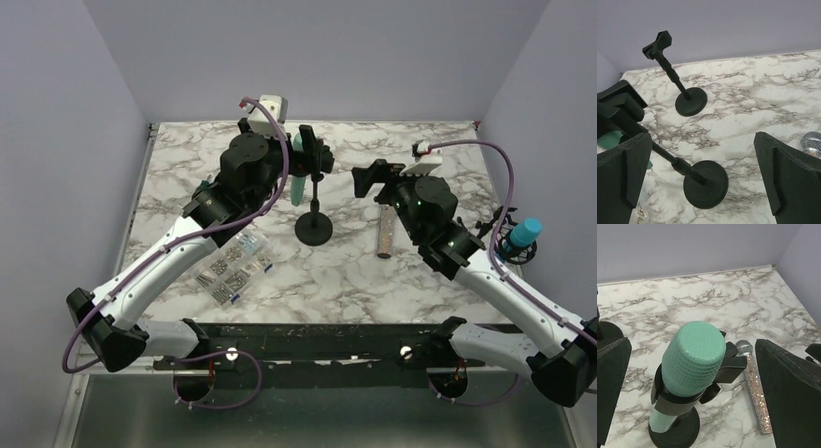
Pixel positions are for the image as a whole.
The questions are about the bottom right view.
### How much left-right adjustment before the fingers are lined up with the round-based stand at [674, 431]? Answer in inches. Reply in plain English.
The sideways correction needed to align the end effector with the round-based stand at [674, 431] is 2.1 in left.

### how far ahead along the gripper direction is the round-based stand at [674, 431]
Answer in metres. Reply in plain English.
Only counting the approach direction, the round-based stand at [674, 431] is forward of the fingertip plane by 0.024 m.

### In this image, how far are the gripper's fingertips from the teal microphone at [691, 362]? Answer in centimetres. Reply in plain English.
Straight-line range from the fingertips to the teal microphone at [691, 362]: 1.4 cm.

